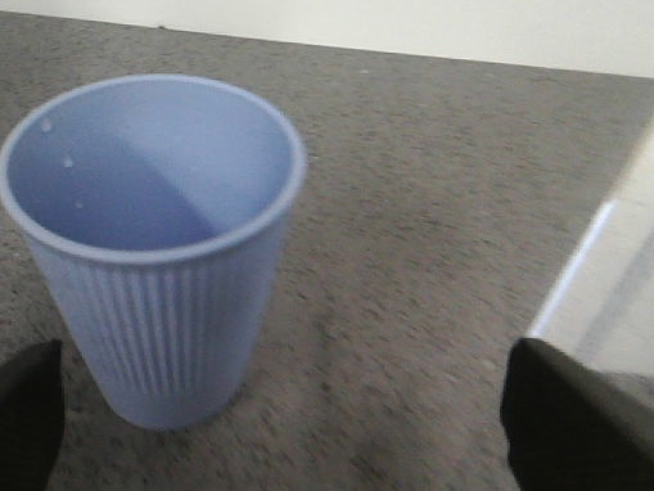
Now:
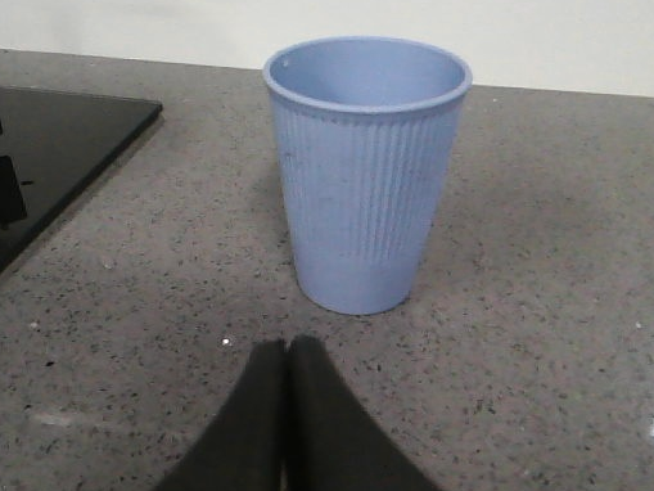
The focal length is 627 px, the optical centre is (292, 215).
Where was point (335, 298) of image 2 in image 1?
[141, 418]
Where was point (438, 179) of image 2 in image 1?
[259, 291]
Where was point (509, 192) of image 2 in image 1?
[370, 213]
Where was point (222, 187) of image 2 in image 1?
hidden
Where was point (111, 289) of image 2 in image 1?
out of view
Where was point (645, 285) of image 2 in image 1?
[508, 352]
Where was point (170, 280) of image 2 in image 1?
out of view
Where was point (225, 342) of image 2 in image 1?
out of view
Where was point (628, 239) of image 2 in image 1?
[494, 281]
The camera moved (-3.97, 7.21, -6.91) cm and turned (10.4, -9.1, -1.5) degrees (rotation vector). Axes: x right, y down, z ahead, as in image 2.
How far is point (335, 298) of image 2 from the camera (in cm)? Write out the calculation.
In image 1: (141, 418)
Lens distortion: small
With the camera's turn undone = (141, 418) rotated by (-10.4, 9.1, 1.5) degrees = (229, 543)
Parallax in y = 543 - 298 = 245 px
Pixels from centre = 543 - 215 = 328 px
Depth = (focal length · move down - pixels from centre · move ahead) / parallax = (627 · 7.21 - 328 · (-6.91)) / 245 = (4520.67 - (-2266.48)) / 245 = 6787.15 / 245 = 27.7 cm
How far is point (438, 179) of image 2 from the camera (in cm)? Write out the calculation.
In image 1: (259, 291)
Lens distortion: small
With the camera's turn undone = (259, 291) rotated by (-10.4, 9.1, 1.5) degrees = (356, 412)
Parallax in y = 412 - 179 = 233 px
Pixels from centre = 412 - 215 = 197 px
Depth = (focal length · move down - pixels from centre · move ahead) / parallax = (627 · 7.21 - 197 · (-6.91)) / 233 = (4520.67 - (-1361.27)) / 233 = 5881.94 / 233 = 25.2 cm
